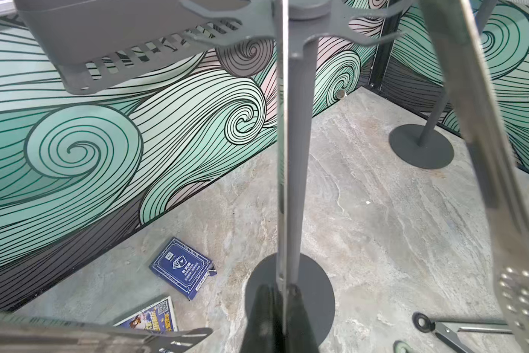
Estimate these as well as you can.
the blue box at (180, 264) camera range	42.6 cm
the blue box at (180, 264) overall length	9.2 cm
